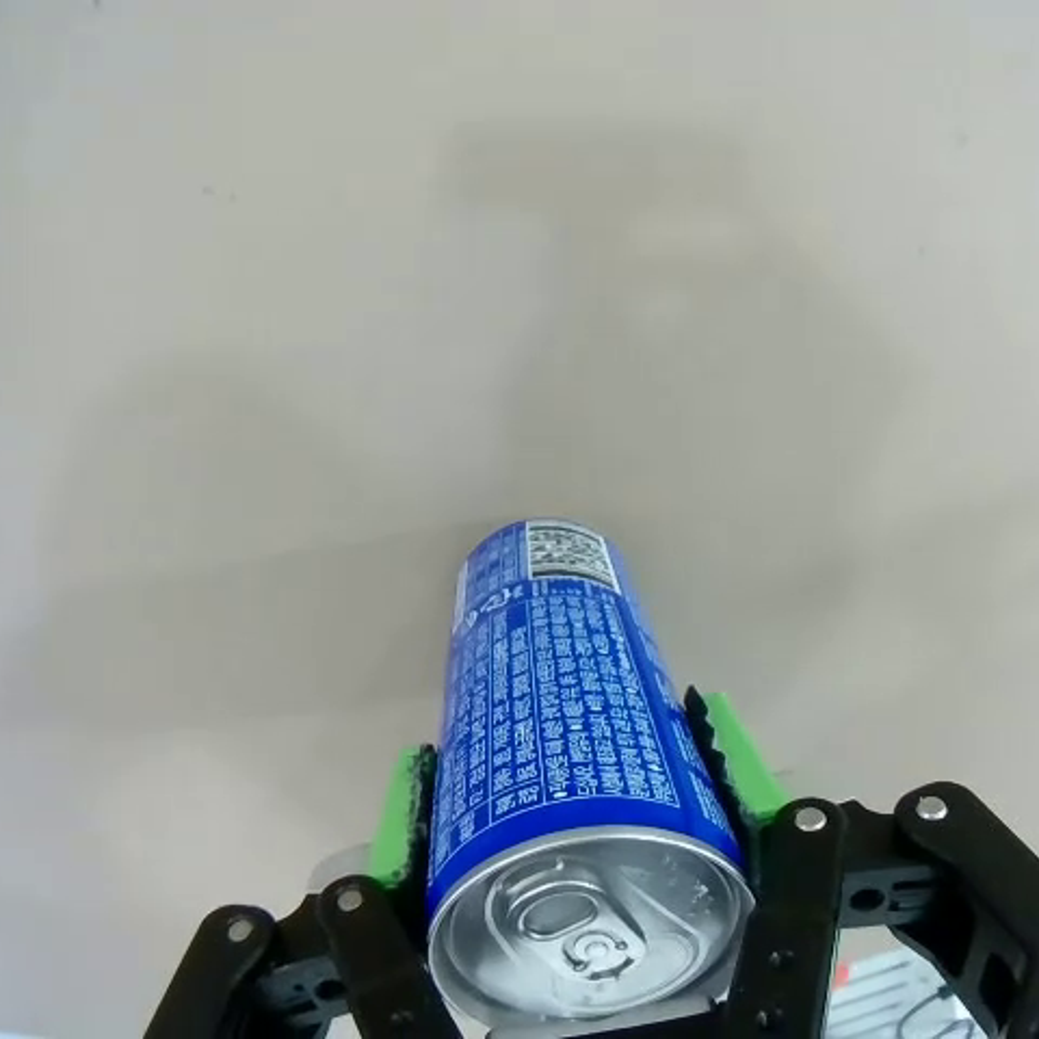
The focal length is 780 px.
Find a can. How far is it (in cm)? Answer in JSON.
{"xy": [585, 897], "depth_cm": 9.8}
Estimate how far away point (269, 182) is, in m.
0.182
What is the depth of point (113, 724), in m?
0.236
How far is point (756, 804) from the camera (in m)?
0.111
